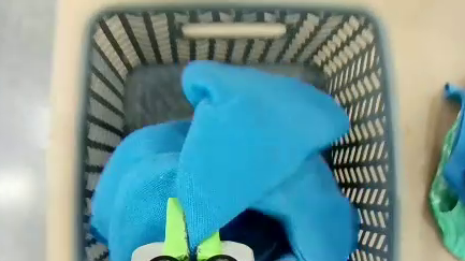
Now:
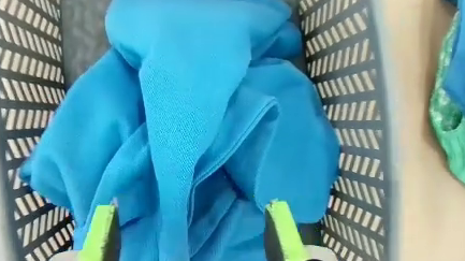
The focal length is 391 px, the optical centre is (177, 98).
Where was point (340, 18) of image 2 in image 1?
[364, 121]
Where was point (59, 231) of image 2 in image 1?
out of view
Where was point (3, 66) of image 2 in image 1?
[91, 137]
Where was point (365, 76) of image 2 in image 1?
[379, 170]
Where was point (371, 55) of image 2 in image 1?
[385, 154]
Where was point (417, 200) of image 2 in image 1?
out of view
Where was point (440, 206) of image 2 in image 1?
out of view
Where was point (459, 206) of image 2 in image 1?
out of view
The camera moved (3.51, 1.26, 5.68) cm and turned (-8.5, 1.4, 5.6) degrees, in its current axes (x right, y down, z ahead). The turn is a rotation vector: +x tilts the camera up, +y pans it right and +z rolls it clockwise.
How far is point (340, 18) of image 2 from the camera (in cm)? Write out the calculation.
Same point in image 1: (364, 121)
Lens distortion: too large to triangulate
Depth ≈ 23.4 cm
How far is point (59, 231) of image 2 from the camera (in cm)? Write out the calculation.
Same point in image 1: out of view, so can't triangulate
Depth ≈ 25.4 cm
